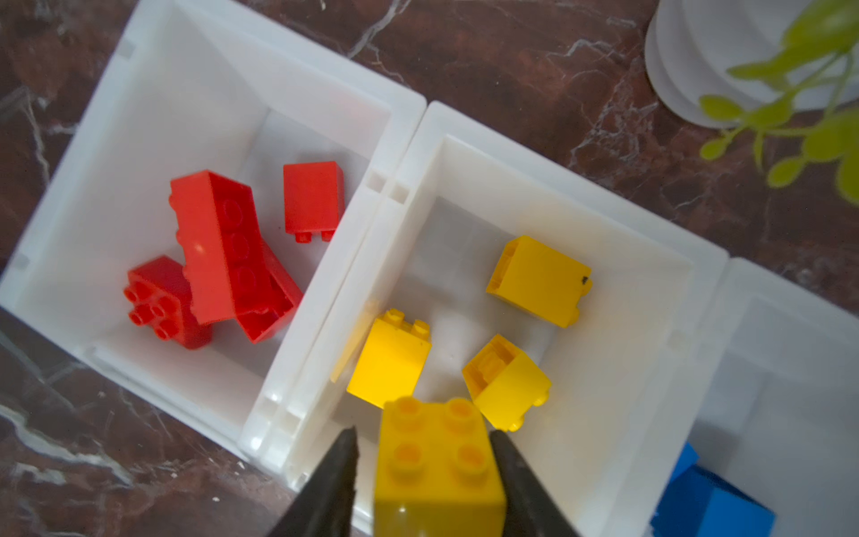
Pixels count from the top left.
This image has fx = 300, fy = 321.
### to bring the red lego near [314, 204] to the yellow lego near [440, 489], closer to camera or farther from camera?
closer

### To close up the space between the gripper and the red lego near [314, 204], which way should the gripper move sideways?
left

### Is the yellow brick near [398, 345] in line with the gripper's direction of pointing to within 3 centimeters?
yes

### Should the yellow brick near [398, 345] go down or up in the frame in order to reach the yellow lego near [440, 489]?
down

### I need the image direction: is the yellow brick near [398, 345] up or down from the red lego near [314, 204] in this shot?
down

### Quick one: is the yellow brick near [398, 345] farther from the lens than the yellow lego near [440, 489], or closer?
farther

